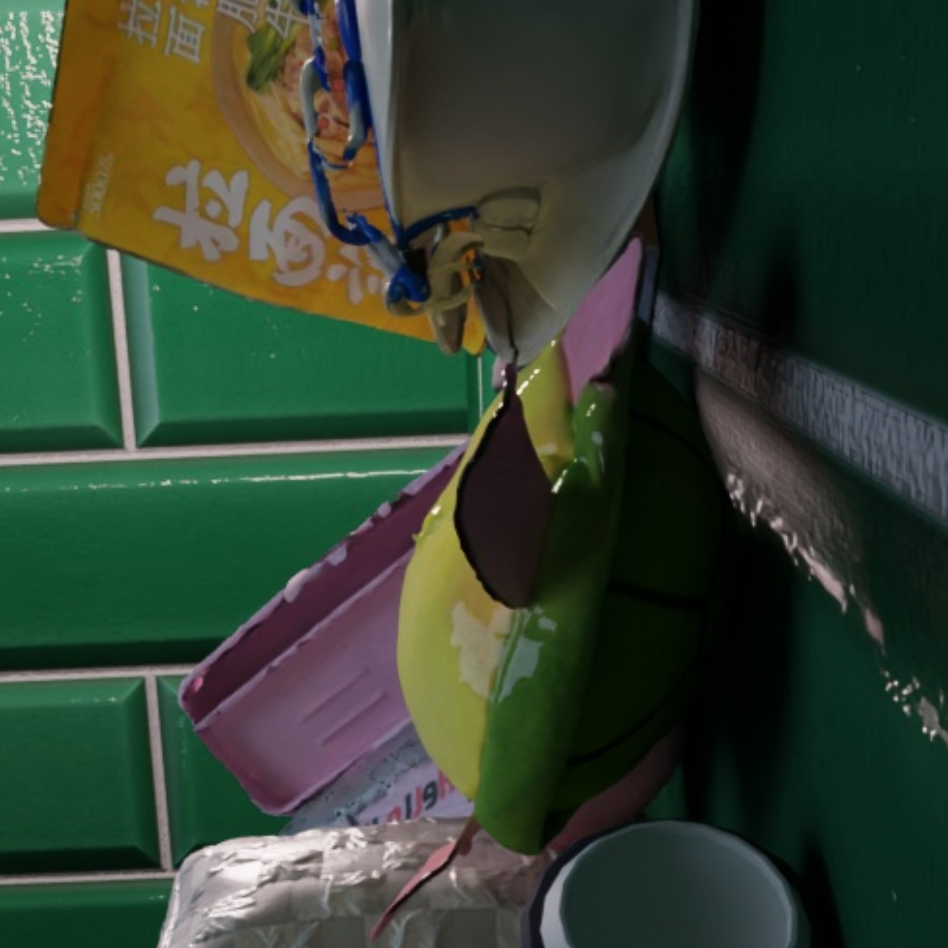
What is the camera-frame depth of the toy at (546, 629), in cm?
47.3
